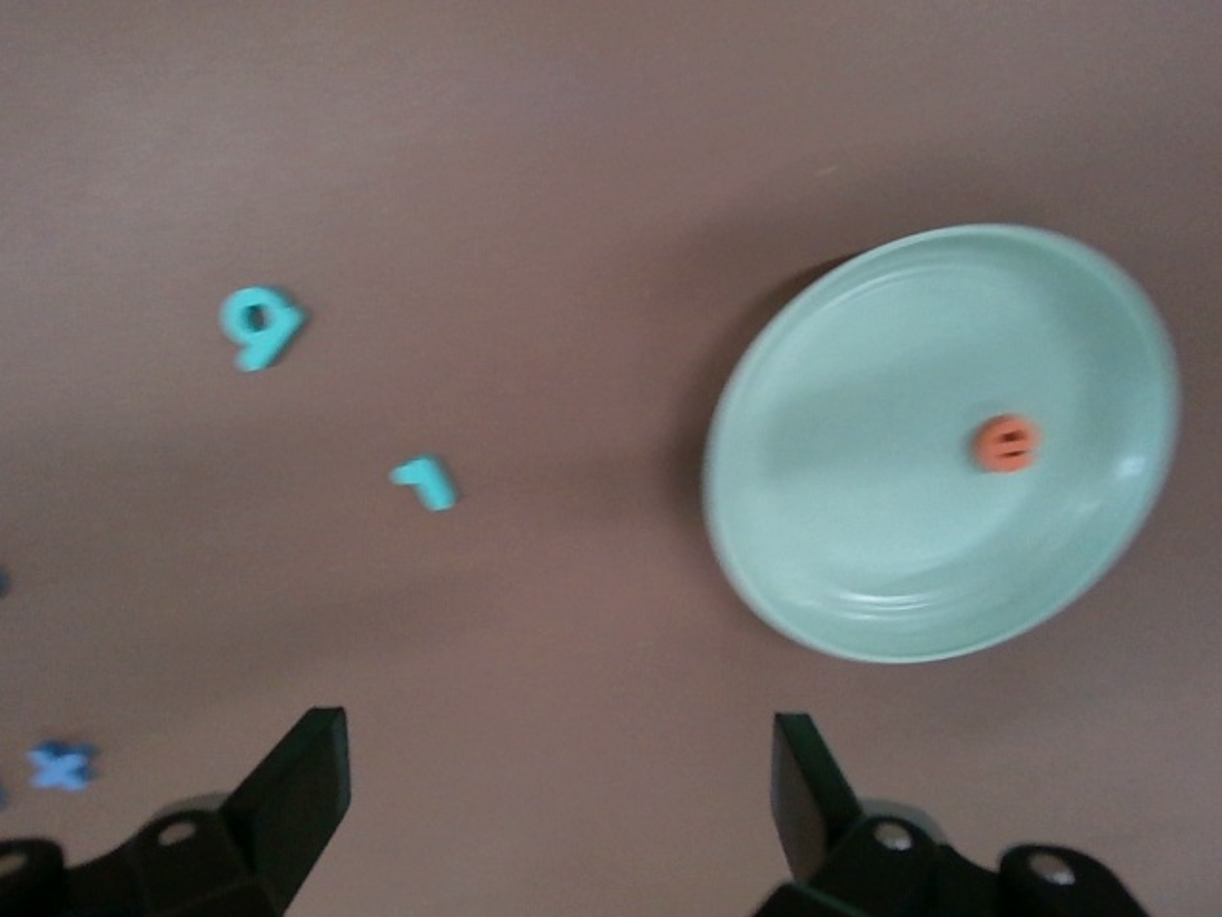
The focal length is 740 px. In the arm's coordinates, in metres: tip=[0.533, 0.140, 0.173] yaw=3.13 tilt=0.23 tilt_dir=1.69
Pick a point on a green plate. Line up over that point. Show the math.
Green plate: at (863, 530)
Spot straight below the gripper: (574, 463)
Error right in the picture ≈ 0.134 m
Error up in the picture ≈ -0.034 m
Picture right, in the arm's axes = (cos(yaw), sin(yaw)) = (cos(3.13), sin(3.13)) = (-1.000, 0.012)
Picture up, in the arm's axes = (-sin(yaw), cos(yaw)) = (-0.012, -1.000)
Move = error right × picture right + error up × picture up = 0.134 × (-1.000, 0.012) + (-0.034) × (-0.012, -1.000) = (-0.134, 0.036) m
New position = tip + move = (0.533, 0.140) + (-0.134, 0.036) = (0.399, 0.176) m
Length of the move = √((-0.134)² + 0.036²) = 0.139 m
Lined up to begin with (within 0.02 m)? 0.139 ≥ 0.02, so no
